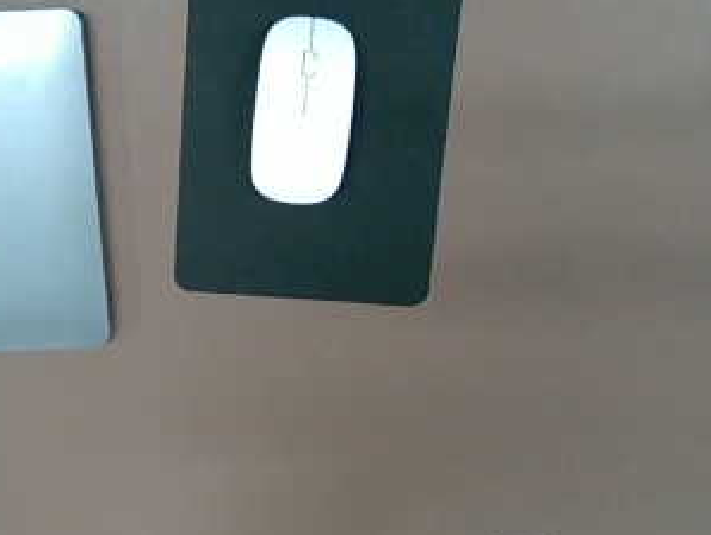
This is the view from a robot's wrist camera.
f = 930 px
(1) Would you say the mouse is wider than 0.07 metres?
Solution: no
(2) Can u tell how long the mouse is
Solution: 0.113 metres
